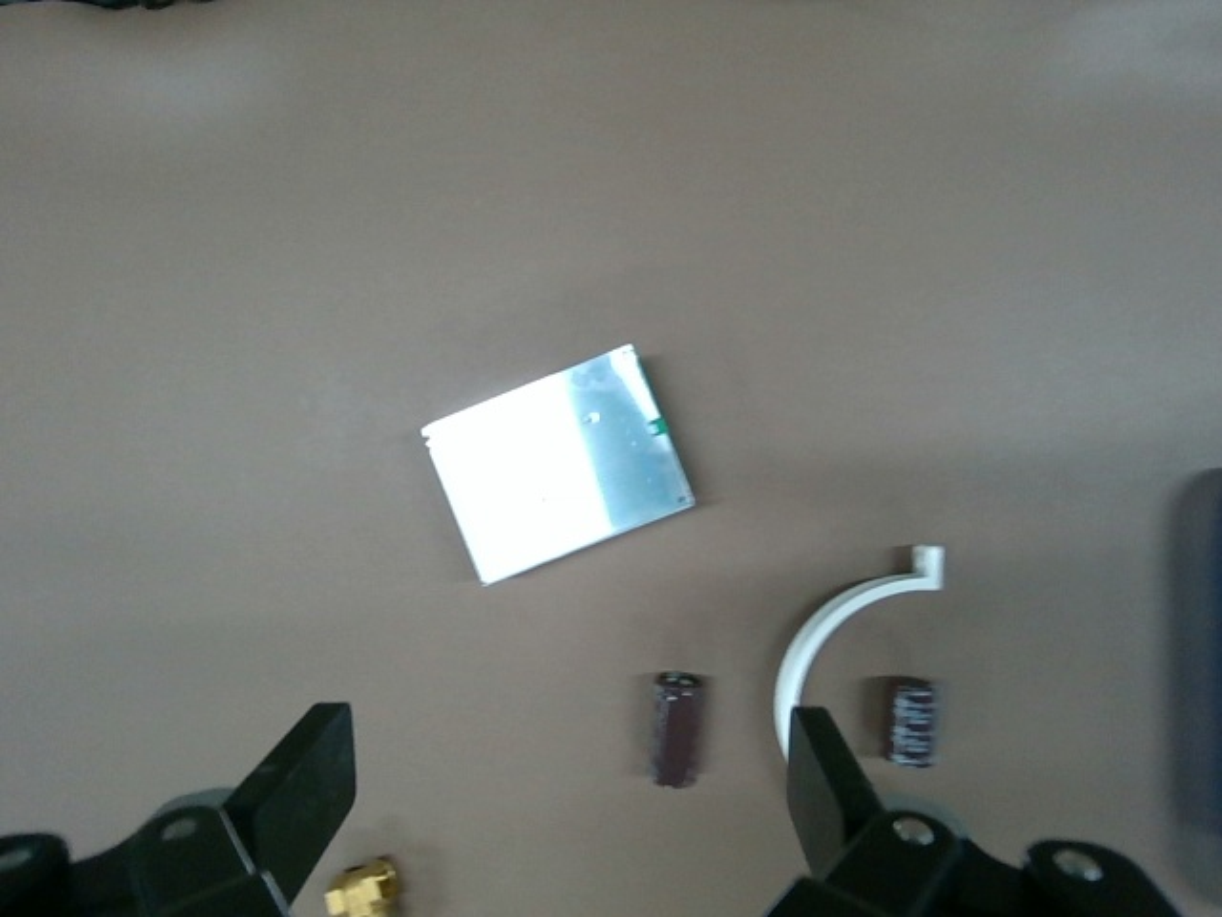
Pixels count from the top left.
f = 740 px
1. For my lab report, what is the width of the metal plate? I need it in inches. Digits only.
5.1
